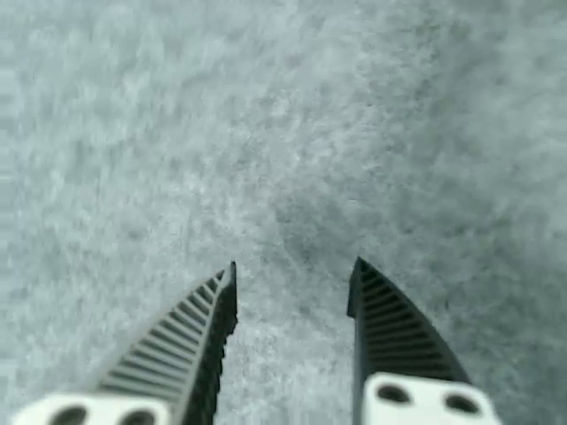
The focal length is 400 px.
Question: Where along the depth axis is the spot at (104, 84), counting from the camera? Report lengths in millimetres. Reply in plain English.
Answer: In camera coordinates, the spot at (104, 84) has a depth of 175 millimetres.

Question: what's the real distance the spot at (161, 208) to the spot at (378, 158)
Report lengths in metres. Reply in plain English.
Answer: The straight-line distance between the spot at (161, 208) and the spot at (378, 158) is 0.090 metres.

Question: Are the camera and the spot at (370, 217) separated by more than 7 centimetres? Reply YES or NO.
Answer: YES.

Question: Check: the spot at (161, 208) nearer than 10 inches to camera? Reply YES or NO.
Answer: YES.

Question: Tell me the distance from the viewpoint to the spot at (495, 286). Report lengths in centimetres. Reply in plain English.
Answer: The spot at (495, 286) appears at a camera distance of 14.7 centimetres.

